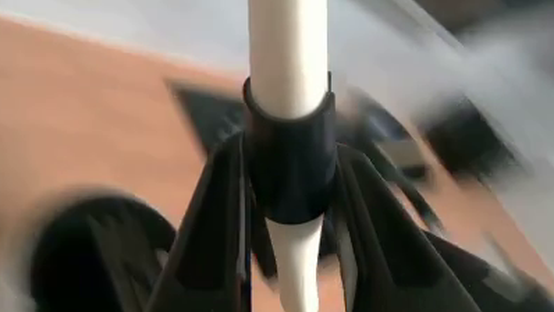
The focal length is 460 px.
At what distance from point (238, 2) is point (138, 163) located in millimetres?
428

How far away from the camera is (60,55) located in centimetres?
69.1

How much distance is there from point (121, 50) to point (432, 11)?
0.723 metres

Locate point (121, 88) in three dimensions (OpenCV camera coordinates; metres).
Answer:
(-0.265, -0.114, 0.757)

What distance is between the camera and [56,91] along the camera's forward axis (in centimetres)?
63.9

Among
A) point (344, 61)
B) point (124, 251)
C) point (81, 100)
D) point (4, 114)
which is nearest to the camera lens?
point (124, 251)

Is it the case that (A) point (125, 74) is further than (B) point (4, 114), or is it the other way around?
(A) point (125, 74)

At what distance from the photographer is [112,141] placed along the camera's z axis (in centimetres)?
66.3

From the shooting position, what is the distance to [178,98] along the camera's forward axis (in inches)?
34.32

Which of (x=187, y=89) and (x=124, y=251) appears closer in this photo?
(x=124, y=251)

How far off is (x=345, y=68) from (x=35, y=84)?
0.888m

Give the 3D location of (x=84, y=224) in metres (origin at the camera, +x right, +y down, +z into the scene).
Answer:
(-0.136, 0.048, 0.306)

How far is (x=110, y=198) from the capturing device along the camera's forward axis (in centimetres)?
33.4

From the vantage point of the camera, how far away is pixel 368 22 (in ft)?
3.738

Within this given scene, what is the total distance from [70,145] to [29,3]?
0.259m

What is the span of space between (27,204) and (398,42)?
3.446ft

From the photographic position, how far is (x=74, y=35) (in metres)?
0.752

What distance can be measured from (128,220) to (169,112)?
50.5cm

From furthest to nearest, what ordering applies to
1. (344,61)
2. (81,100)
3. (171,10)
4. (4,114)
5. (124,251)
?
1. (344,61)
2. (171,10)
3. (81,100)
4. (4,114)
5. (124,251)

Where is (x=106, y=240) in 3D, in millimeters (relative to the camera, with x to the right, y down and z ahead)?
(-122, 60, 313)

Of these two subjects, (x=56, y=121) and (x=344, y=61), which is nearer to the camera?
(x=56, y=121)

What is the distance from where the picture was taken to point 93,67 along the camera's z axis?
0.738 m

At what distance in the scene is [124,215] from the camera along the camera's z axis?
337 millimetres
